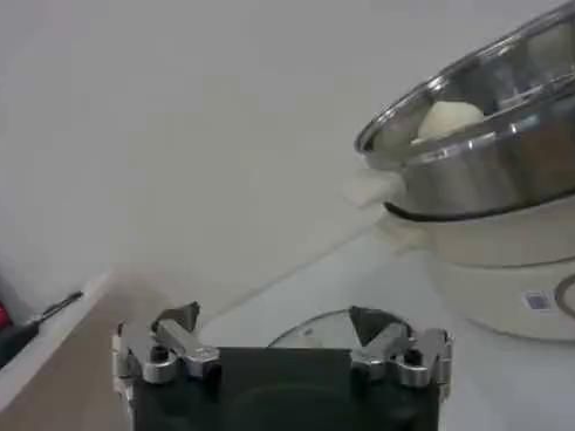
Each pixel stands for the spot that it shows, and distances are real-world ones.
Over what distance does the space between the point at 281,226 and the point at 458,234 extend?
0.448 m

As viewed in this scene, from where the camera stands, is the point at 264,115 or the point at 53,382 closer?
the point at 264,115

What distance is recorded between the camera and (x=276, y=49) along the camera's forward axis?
65.6 centimetres

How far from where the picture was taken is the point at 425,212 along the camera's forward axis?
13.71 inches

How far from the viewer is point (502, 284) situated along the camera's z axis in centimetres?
34.3

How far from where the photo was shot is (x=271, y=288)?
2.556 feet

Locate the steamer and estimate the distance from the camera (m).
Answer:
[517, 176], 0.279 m

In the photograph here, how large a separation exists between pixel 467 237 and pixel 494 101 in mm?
251

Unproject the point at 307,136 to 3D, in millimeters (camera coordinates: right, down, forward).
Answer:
(34, -143, 705)

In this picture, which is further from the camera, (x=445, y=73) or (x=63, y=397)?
(x=63, y=397)

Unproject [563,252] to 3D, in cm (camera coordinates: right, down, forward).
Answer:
(20.2, 2.7, 29.9)

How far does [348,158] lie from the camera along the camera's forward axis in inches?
28.46

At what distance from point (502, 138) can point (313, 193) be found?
1.572 ft

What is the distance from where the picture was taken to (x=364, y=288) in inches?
23.78

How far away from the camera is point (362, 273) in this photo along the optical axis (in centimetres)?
64.4

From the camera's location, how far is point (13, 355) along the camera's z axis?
0.525m

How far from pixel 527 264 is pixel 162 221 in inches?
23.67

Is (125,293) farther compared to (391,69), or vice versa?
(125,293)
